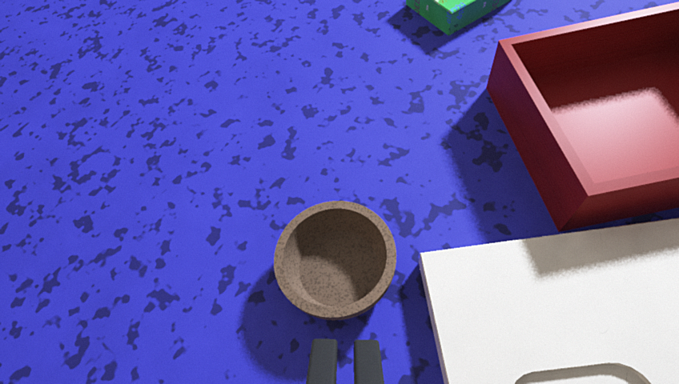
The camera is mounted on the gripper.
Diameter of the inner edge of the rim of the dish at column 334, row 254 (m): 0.05
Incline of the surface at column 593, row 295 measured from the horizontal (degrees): 0
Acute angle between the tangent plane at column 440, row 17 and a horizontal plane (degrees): 90
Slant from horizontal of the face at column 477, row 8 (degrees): 90
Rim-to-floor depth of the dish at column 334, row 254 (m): 0.02
